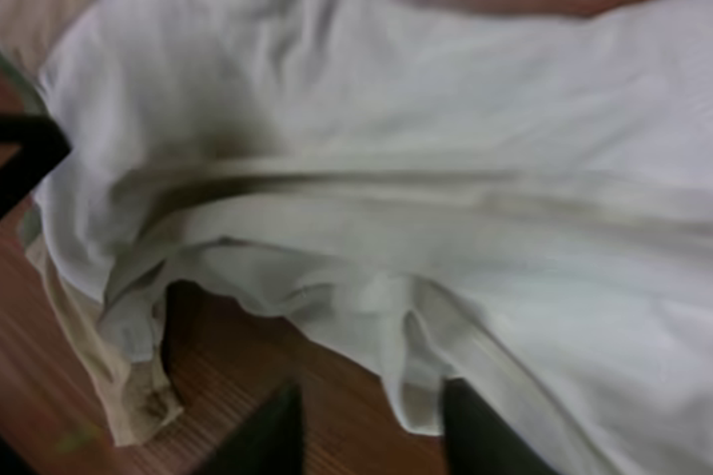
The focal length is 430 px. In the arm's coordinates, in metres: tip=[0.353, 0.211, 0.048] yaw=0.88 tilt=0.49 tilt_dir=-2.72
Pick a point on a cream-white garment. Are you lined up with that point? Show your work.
Cream-white garment: at (498, 192)
Where the gripper would land: (458, 306)
Error right in the image ≈ 0.011 m
Error up in the image ≈ 0.040 m
Image right, in the arm's axes = (cos(yaw), sin(yaw)) = (cos(0.88), sin(0.88)) = (0.637, 0.771)
Image up, in the arm's axes = (-sin(yaw), cos(yaw)) = (-0.771, 0.637)
Move = error right × image right + error up × image up = 0.011 × (0.637, 0.771) + 0.040 × (-0.771, 0.637) = (-0.024, 0.034) m
New position = tip + move = (0.353, 0.211) + (-0.024, 0.034) = (0.329, 0.245) m
Length of the move = √((-0.024)² + 0.034²) = 0.042 m
Lined up (within 0.02 m)? 0.042 ≥ 0.02, so no
